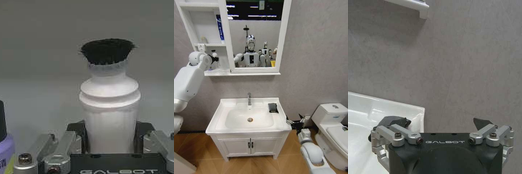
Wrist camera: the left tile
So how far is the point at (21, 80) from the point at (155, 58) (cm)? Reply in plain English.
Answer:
The 3D distance between the point at (21, 80) and the point at (155, 58) comes to 13.1 cm.
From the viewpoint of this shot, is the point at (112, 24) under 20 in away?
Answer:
Yes.
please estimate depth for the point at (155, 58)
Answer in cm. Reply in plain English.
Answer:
In this image, the depth of the point at (155, 58) is roughly 26.2 cm.
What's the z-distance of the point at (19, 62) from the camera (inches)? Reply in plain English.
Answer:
The camera sees the point at (19, 62) at a depth of 10.7 in.
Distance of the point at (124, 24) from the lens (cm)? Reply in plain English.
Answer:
The distance from the camera to the point at (124, 24) is 25.4 cm.
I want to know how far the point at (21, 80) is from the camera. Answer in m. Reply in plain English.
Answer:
The camera is separated from the point at (21, 80) by 0.278 m.
